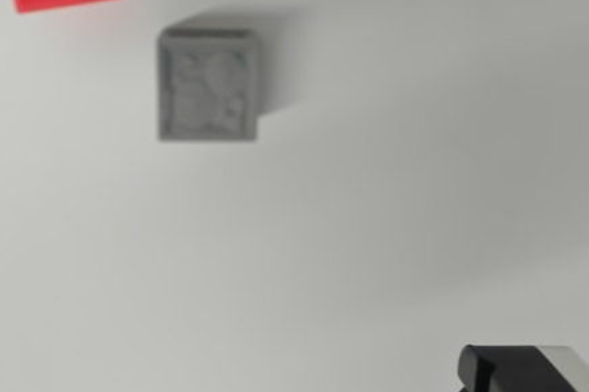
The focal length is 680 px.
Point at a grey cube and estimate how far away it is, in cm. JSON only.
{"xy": [208, 65], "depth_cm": 35.7}
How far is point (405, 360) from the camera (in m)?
0.460
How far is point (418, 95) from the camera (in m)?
0.409
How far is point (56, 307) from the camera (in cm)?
45.3
